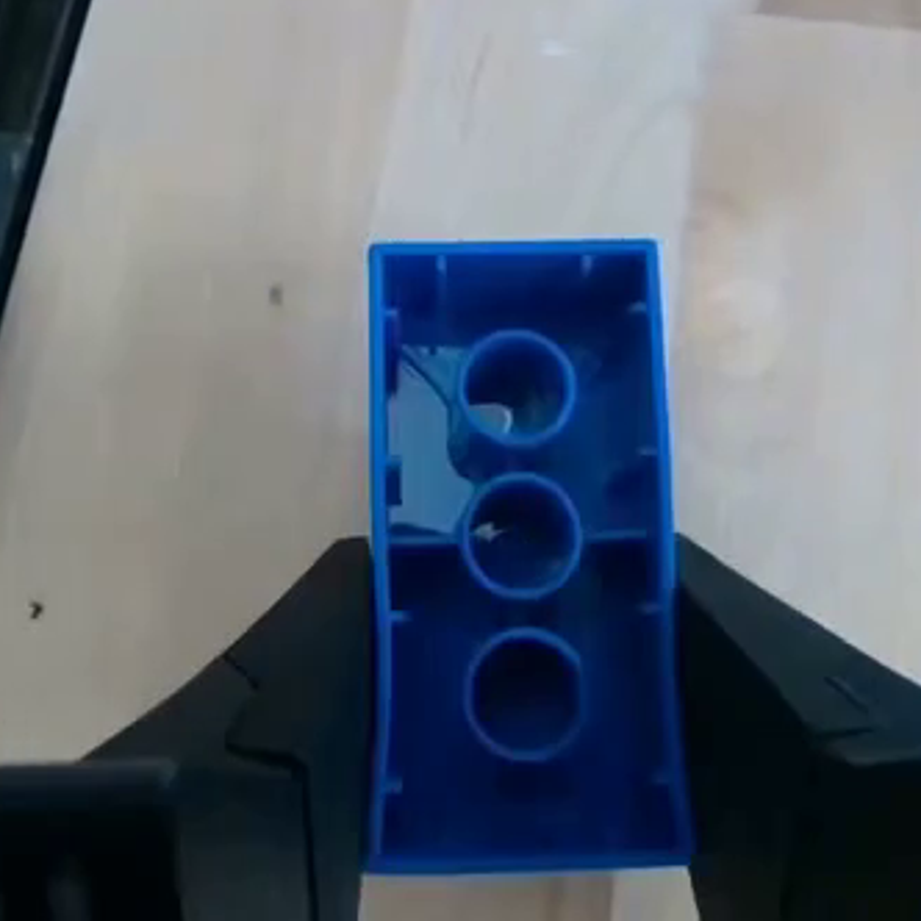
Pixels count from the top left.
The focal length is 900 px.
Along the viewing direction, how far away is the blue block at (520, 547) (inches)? approx. 3.7 inches
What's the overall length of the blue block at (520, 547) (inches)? approx. 2.4 inches
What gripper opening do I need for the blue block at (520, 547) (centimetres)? approx. 2.9 centimetres
